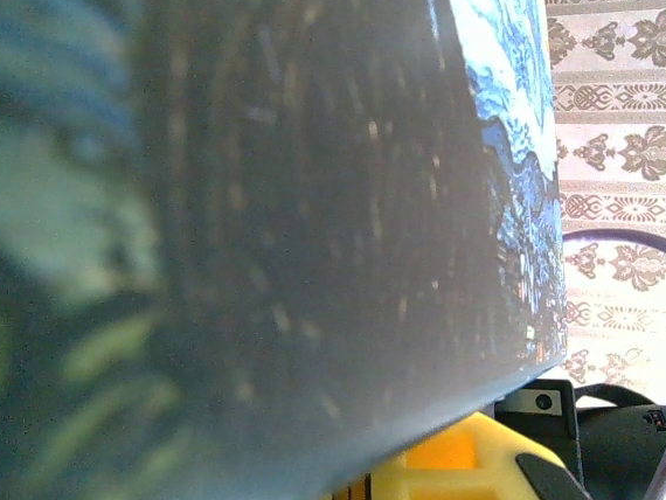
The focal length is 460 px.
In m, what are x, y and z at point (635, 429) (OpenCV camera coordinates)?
(0.145, 0.086, 0.215)

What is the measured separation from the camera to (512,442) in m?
0.07

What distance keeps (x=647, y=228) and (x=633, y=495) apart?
46.6 centimetres

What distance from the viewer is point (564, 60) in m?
0.58

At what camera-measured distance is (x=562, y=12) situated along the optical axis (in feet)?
1.90

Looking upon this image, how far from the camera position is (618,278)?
574 millimetres

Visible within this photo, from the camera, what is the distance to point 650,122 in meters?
0.55

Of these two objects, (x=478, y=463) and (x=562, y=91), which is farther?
(x=562, y=91)

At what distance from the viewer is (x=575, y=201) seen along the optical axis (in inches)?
23.04

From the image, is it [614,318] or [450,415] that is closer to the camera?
[450,415]

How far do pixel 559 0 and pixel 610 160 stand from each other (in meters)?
0.22

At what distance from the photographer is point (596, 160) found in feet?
1.89

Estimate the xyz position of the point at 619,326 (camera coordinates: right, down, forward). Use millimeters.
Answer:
(369, 99, 576)

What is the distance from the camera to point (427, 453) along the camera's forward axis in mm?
72

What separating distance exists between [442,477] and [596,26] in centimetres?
68.0

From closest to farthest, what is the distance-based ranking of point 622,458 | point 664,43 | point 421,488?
point 421,488
point 622,458
point 664,43

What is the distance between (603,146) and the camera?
0.57 m

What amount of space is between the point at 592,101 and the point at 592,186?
11.0 cm

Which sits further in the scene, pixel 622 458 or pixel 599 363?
pixel 599 363

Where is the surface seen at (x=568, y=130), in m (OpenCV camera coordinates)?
(0.309, -0.157, 0.583)

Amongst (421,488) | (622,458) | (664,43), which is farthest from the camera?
(664,43)

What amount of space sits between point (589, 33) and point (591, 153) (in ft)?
0.51

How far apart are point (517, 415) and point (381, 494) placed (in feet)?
0.47
